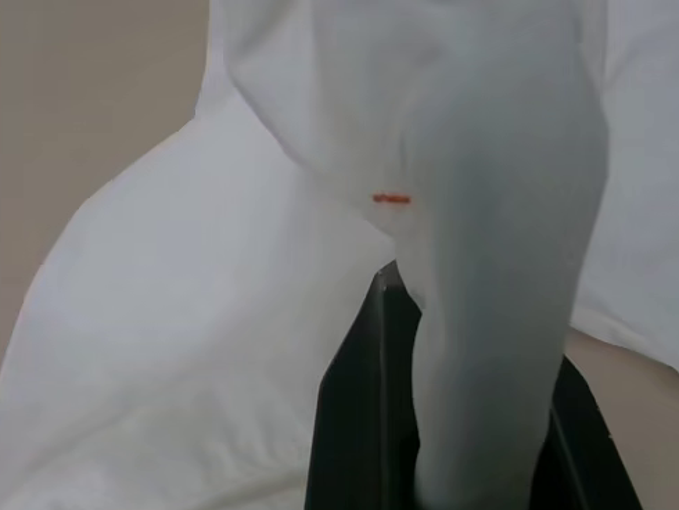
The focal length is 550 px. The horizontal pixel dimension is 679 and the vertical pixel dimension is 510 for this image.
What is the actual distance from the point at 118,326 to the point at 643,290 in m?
0.170

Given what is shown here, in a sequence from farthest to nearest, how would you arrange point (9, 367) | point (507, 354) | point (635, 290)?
point (9, 367) → point (635, 290) → point (507, 354)

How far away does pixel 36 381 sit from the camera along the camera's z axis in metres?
0.201

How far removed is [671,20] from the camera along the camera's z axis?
17.3 cm

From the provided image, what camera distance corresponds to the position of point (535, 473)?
0.066 metres

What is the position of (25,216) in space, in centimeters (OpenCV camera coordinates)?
(-12.3, -1.5, 22.0)

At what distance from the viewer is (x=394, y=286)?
8.0cm

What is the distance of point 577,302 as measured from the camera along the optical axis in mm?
160

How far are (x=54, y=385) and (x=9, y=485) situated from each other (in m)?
0.033

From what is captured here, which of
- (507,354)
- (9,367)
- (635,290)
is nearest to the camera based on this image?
(507,354)

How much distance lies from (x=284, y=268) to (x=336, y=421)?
99mm

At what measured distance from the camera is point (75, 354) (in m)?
0.199

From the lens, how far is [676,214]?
0.159 metres

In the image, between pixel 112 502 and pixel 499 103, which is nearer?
pixel 499 103

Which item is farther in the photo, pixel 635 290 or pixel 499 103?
pixel 635 290

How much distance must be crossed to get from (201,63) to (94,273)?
9.0 centimetres

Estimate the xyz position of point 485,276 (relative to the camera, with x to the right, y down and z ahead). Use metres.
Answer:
(0.019, 0.003, 0.071)

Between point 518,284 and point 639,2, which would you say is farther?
point 639,2

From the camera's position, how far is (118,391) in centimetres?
16.9

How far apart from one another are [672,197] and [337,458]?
0.148 meters

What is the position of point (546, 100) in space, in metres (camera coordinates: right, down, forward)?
(0.029, -0.022, 0.075)

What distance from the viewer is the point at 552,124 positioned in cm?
7.5

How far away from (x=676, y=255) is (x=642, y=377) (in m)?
0.038
